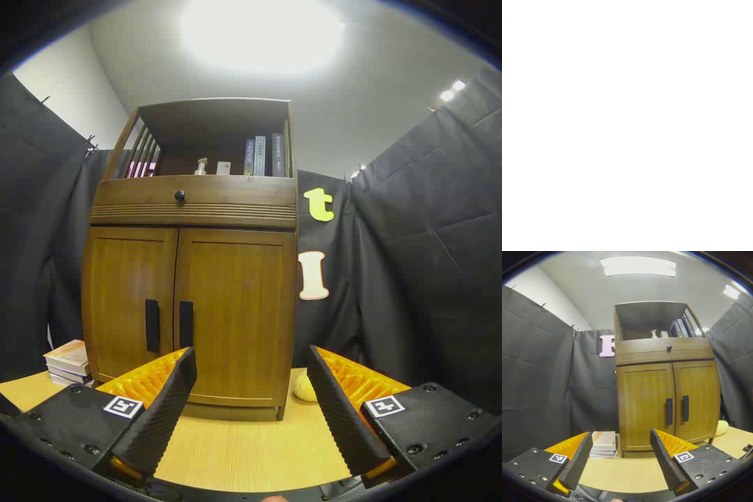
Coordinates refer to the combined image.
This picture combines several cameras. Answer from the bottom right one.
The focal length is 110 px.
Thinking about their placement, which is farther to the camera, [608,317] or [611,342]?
[608,317]

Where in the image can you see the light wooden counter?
[623,471]

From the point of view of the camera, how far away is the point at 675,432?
428 mm

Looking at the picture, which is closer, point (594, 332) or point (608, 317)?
point (594, 332)

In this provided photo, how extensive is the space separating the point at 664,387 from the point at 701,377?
0.197 meters

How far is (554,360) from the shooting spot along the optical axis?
0.971m

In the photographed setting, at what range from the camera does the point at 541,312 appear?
738mm

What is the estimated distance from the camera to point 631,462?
0.478 metres

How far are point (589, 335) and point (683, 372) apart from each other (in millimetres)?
1373

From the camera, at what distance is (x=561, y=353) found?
109.6 cm

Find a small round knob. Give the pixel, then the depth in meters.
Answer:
[669,346], 0.510 meters

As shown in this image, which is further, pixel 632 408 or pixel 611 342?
pixel 611 342

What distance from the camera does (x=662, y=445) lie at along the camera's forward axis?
4.01 inches

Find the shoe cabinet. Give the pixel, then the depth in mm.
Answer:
(667, 373), 503 mm

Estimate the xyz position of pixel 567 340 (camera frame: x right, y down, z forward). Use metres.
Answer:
(-0.771, -0.546, 1.227)

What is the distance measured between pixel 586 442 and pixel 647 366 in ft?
1.552

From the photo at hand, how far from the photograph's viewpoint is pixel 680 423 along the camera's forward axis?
0.432 metres

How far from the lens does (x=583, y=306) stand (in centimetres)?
185.8

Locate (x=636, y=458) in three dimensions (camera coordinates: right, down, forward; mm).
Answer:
(67, 565, 506)

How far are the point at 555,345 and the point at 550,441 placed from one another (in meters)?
1.138
